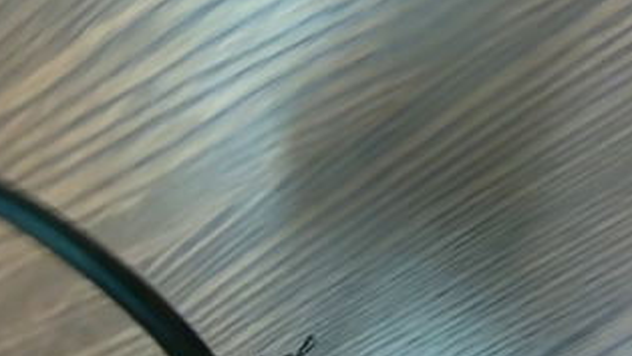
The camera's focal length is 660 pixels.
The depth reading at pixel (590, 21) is 19 centimetres.
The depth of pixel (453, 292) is 22 centimetres.
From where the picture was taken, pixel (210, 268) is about 22 centimetres away.
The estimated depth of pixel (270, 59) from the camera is 20 centimetres.
